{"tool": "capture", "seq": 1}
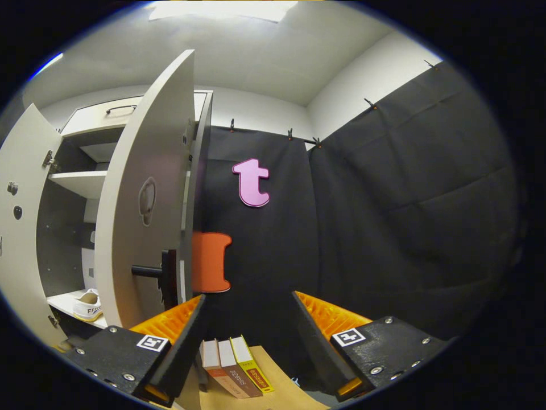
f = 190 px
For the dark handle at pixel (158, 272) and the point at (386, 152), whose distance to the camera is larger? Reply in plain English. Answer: The more distant is the point at (386, 152).
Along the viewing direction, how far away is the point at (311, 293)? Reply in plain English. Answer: Looks like 0.803 m.
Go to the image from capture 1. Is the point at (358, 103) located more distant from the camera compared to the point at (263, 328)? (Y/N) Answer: Y
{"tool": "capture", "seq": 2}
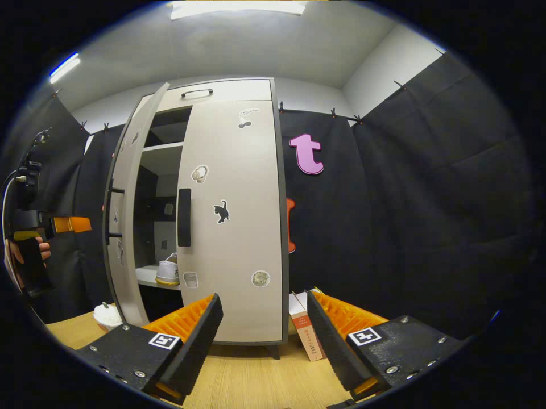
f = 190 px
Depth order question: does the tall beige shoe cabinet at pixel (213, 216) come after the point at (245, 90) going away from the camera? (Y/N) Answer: N
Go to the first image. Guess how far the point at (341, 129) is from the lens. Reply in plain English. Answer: About 0.918 m from the camera.
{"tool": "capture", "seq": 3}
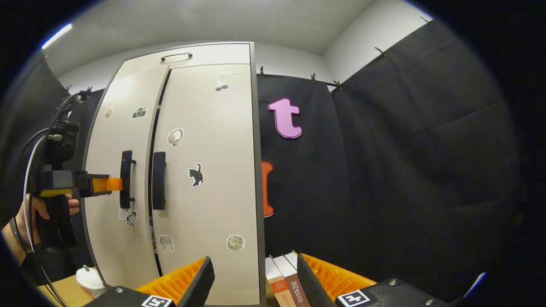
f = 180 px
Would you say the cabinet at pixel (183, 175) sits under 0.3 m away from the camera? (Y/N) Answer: N
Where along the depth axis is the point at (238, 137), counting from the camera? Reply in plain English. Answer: About 0.425 m from the camera.
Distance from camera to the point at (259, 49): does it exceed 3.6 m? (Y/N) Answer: N
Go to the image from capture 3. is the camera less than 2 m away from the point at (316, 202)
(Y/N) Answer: Y
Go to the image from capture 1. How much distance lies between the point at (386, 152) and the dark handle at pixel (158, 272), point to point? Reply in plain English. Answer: They're about 0.859 m apart.
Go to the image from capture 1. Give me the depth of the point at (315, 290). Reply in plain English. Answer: About 0.814 m from the camera.
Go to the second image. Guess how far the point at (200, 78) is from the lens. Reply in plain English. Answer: Roughly 1.604 m from the viewpoint.
